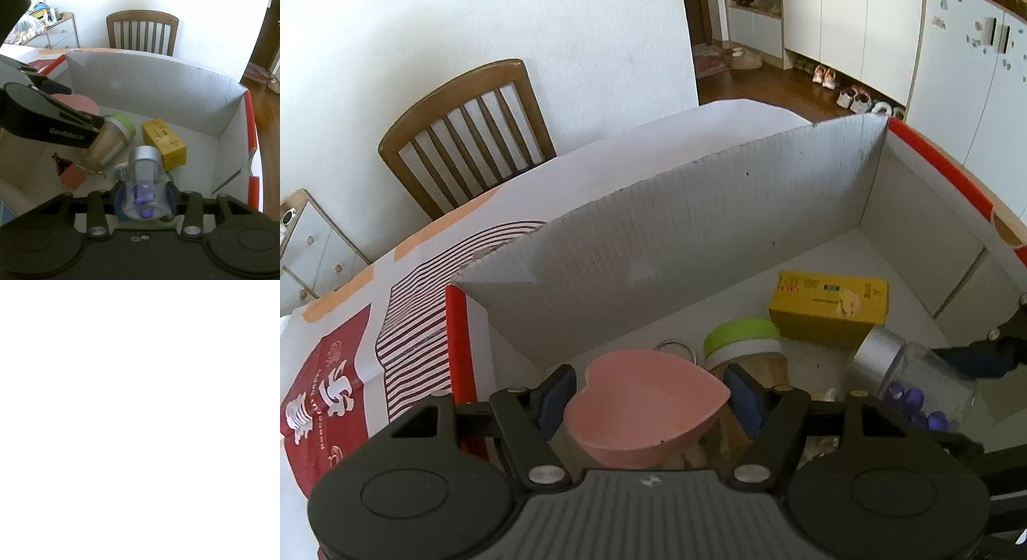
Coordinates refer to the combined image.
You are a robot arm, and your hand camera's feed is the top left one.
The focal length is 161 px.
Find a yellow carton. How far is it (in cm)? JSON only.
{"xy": [164, 142], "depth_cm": 19.2}
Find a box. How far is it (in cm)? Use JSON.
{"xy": [149, 86], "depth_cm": 22.2}
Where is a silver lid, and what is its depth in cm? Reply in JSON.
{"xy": [146, 154], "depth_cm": 14.5}
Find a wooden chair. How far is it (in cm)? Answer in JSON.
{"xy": [142, 17], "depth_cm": 76.2}
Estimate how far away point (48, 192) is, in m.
0.19
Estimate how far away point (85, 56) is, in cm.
20.5
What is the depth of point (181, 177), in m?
0.22
